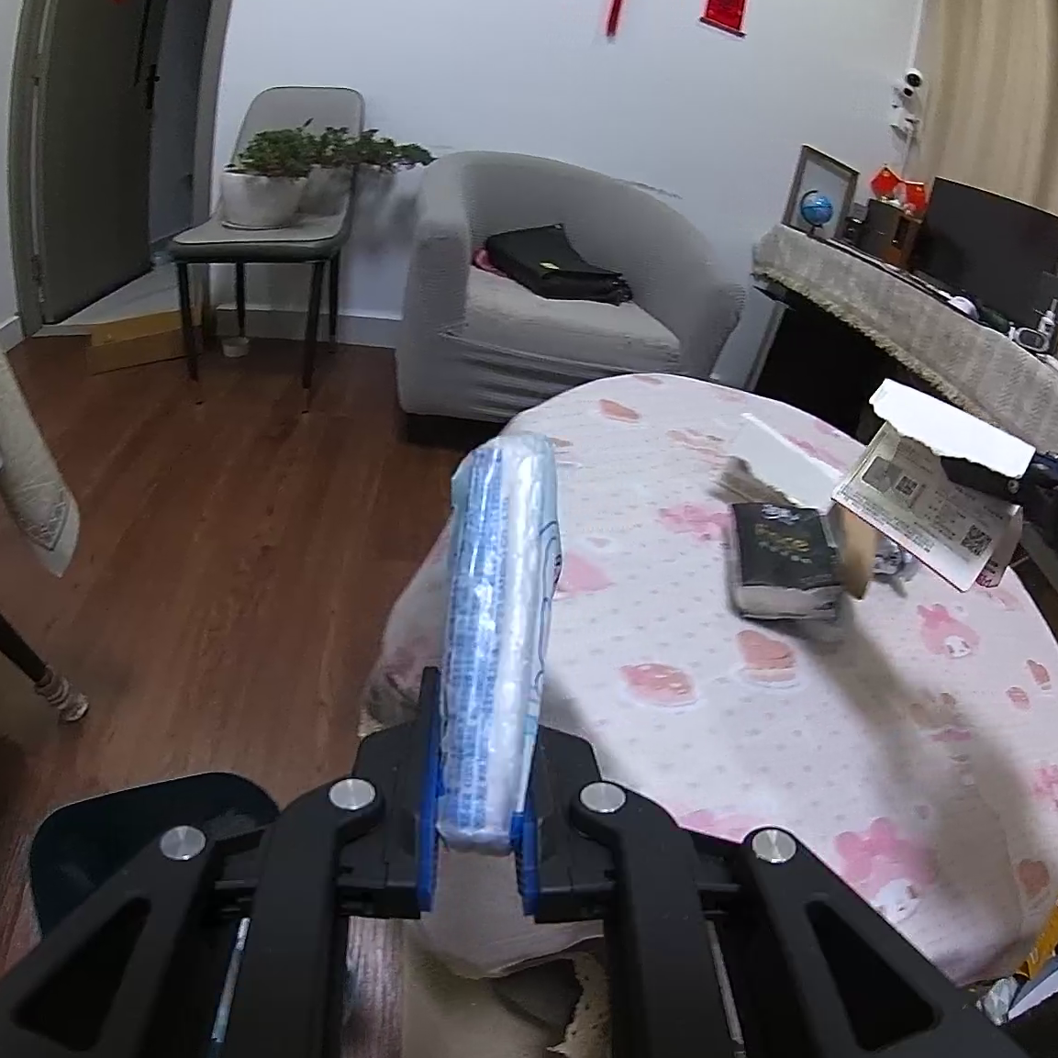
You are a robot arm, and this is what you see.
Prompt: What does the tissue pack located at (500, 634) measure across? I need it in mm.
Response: 17 mm

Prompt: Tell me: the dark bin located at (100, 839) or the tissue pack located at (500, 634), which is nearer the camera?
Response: The tissue pack

